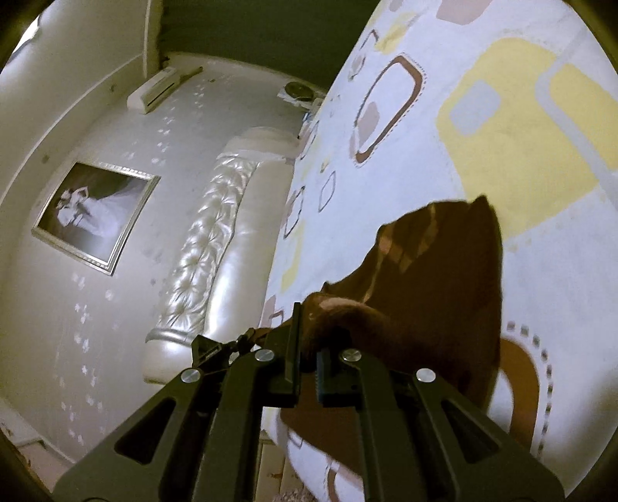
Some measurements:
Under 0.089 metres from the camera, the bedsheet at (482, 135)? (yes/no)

No.

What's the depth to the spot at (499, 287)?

The camera depth at the spot at (499, 287) is 0.12 metres.

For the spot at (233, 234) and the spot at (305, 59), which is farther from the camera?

Of the spot at (233, 234) and the spot at (305, 59), the camera is farther from the spot at (305, 59).

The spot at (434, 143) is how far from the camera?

The spot at (434, 143) appears at a camera distance of 0.23 metres.

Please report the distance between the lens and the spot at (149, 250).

Measured from the camera, the spot at (149, 250) is 1.32 metres away.

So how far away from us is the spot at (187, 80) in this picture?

Relative to the camera, the spot at (187, 80) sits at a depth of 2.10 metres.

